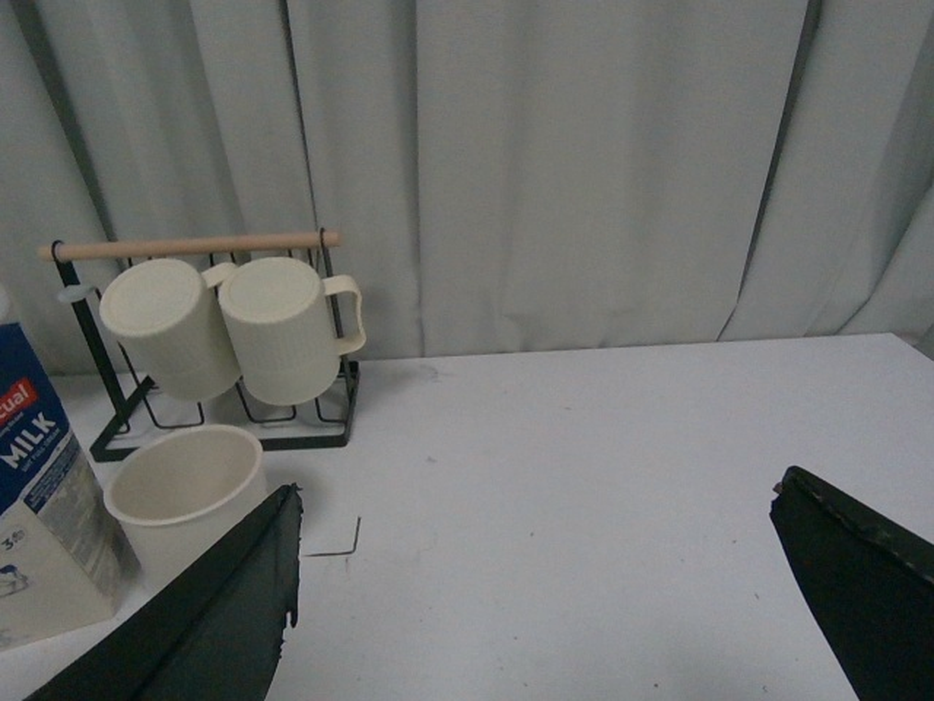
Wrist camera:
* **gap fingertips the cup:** 38.3 cm
